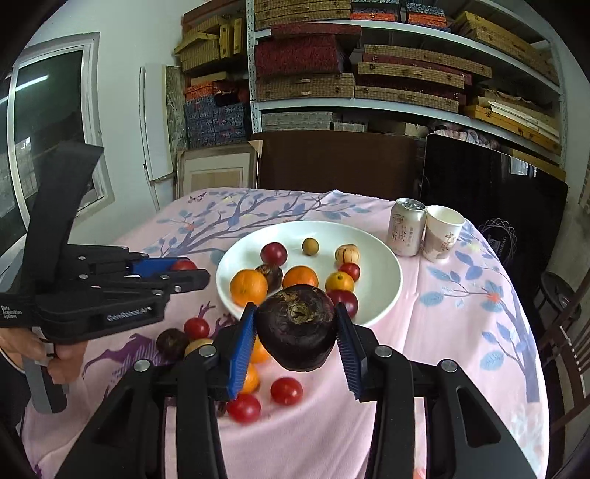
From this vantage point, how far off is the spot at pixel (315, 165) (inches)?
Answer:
43.9 in.
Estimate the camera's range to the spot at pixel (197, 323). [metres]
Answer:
The camera is 0.235 m from the spot at pixel (197, 323).
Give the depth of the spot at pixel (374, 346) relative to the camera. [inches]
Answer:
It's 3.1 in away.
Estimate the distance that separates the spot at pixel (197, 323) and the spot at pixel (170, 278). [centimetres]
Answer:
I'd say 11.0 cm.
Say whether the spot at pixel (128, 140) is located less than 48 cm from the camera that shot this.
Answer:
No
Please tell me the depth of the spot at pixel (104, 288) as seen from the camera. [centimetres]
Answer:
About 9.6 cm from the camera.
